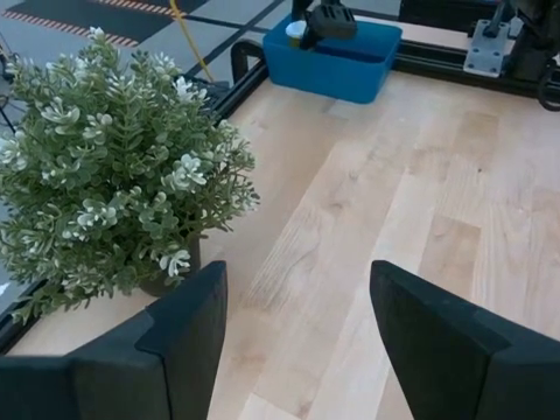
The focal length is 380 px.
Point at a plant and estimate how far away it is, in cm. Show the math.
Location: (114, 175)
Edge pixels: (54, 63), (152, 280)
Apparent size = sqrt((152 - 54)^2 + (280 - 63)^2) = 238 px
Real size: about 14.4 cm
Distance = focal length * real size / apparent size = 380 * 14.4 / 238 = 23.0 cm
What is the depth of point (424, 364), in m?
0.078
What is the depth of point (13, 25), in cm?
283.9
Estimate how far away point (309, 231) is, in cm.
40.2
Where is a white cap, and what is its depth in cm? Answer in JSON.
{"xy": [295, 28], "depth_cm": 56.9}
